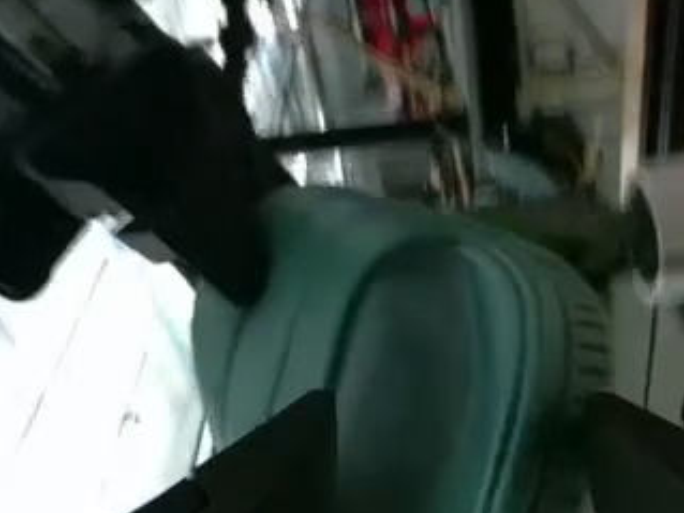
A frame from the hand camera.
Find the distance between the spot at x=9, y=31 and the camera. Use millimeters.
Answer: 180 mm
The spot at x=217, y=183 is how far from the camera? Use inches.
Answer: 7.7 in
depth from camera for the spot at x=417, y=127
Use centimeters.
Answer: 105.0 cm
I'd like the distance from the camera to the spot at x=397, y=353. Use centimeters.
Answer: 13.2 cm
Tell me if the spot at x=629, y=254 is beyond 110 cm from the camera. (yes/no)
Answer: no
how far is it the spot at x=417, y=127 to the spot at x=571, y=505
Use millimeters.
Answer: 976 mm
